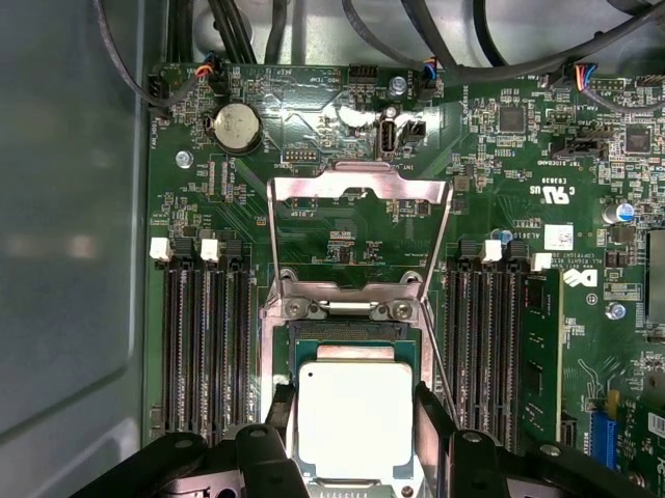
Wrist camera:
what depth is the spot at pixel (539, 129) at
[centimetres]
18.4
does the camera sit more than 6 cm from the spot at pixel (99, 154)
yes
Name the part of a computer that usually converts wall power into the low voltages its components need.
The power supply unit
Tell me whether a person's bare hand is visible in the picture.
No, there is no bare hand in view.
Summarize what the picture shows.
A black gripper is positioned at a processor over the open socket of a green computer motherboard, with memory slots on both sides and cables along the top.
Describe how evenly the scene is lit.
The lighting is uneven, with bright glare on the shiny metal parts and darker areas elsewhere.
